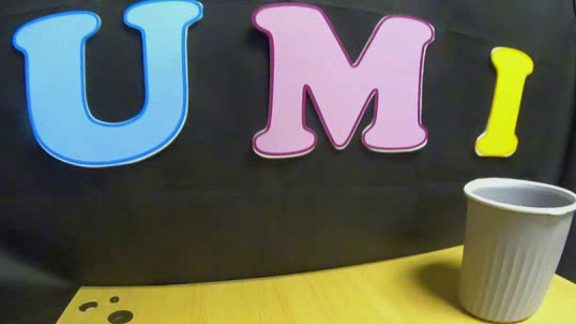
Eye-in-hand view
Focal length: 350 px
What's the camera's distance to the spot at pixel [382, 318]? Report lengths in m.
That's 0.488 m.
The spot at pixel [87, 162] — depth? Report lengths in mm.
483 mm from the camera.
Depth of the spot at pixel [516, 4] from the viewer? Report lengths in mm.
Estimated at 552 mm.
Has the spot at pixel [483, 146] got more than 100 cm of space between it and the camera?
no
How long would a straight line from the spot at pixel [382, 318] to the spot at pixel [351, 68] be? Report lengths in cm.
Roughly 46.4 cm.
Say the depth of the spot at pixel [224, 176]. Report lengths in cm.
About 54.6 cm.
